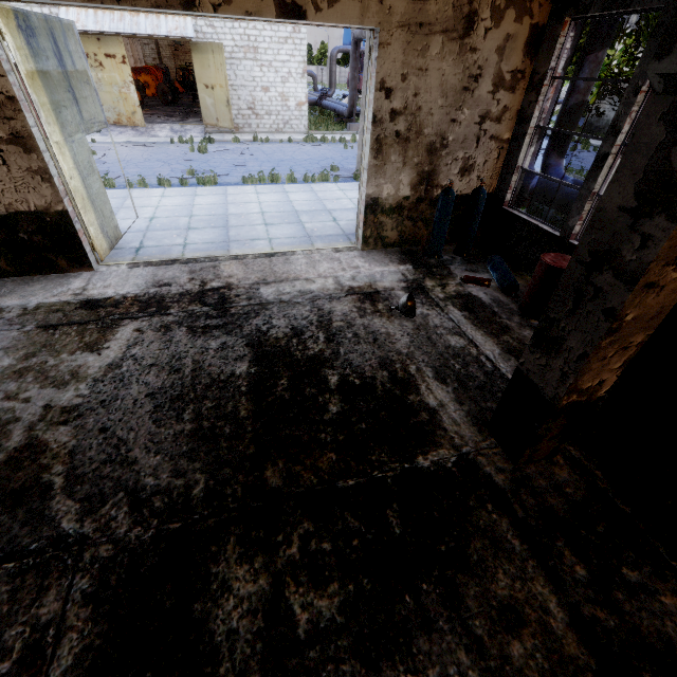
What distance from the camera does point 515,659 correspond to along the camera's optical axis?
249cm

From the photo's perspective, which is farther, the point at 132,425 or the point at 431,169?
the point at 431,169

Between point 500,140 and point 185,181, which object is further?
point 185,181

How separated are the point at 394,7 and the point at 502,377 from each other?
20.0 feet

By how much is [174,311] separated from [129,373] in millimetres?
1508

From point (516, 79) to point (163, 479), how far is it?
8.93 m

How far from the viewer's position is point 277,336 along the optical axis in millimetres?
5336

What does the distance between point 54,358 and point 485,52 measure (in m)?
8.77

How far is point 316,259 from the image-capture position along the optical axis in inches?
297

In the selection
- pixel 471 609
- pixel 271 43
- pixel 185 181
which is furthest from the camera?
pixel 271 43

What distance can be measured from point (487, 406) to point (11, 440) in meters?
5.57

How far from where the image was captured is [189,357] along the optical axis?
4891mm

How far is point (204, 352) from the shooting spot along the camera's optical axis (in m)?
4.98

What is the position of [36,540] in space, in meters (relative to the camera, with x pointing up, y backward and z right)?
(-1.77, -2.97, -2.65)

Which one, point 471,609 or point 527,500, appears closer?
point 471,609

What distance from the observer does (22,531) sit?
9.92ft

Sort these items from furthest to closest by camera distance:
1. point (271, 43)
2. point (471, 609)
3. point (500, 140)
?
1. point (271, 43)
2. point (500, 140)
3. point (471, 609)

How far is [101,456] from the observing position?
3621 mm

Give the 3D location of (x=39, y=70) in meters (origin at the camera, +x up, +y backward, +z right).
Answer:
(4.36, -5.51, -4.86)

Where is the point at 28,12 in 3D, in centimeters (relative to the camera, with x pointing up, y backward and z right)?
(515, -534, -490)

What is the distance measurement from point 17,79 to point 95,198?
7.05 ft

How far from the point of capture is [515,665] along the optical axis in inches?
96.9

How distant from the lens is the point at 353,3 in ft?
17.4
